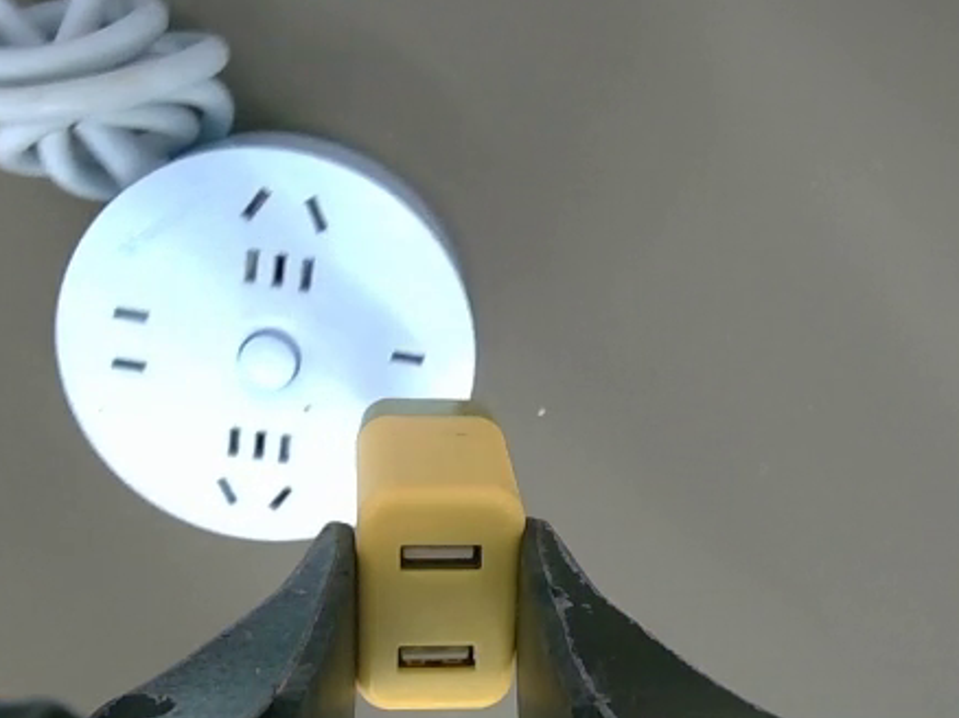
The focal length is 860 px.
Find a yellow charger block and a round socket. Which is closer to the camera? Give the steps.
Yellow charger block: pixel (441, 476), depth ≈ 13.3 cm
Round socket: pixel (182, 360), depth ≈ 20.4 cm
Depths: 13.3 < 20.4
Closer: yellow charger block
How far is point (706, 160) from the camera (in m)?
0.227
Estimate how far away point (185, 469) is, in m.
0.215
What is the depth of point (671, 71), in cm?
21.9
